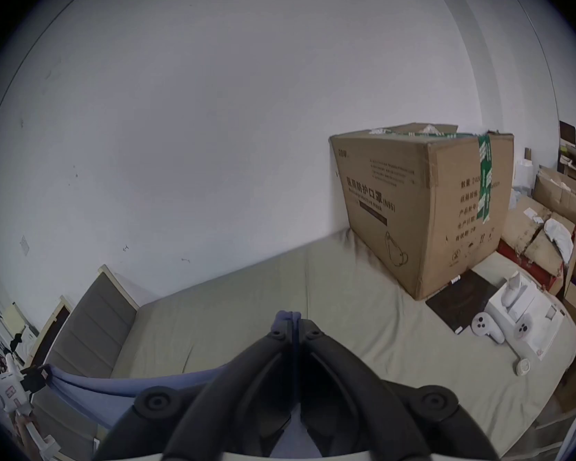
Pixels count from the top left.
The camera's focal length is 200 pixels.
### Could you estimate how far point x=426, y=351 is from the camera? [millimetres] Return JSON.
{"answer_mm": 382}

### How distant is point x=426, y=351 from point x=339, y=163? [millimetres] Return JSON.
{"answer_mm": 840}

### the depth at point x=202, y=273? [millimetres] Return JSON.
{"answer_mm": 1051}

